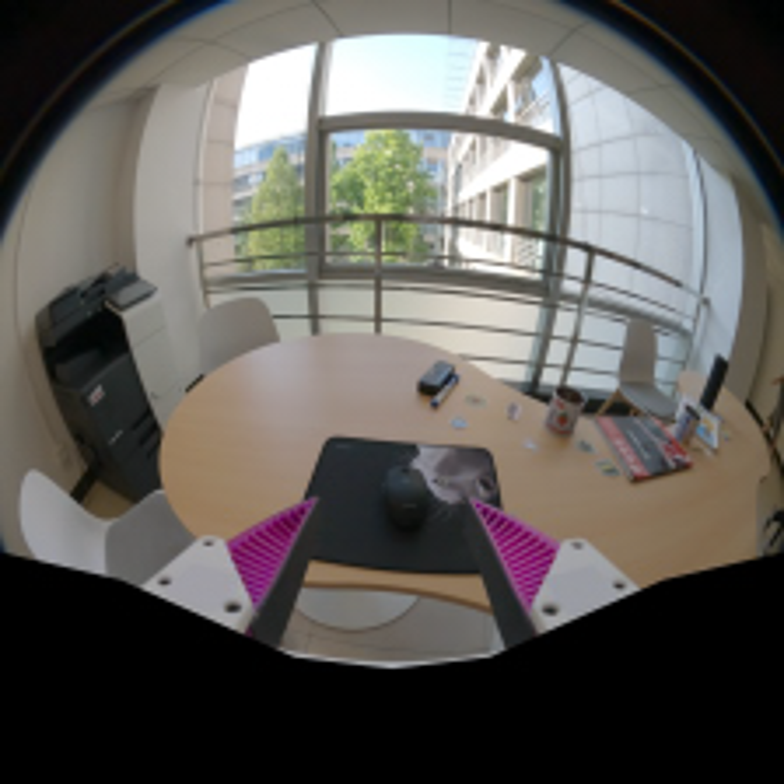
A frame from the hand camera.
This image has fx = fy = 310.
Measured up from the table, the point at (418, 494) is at 0.046 m.
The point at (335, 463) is 0.000 m above the table.
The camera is 0.377 m above the table.
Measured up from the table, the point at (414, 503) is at 0.045 m.
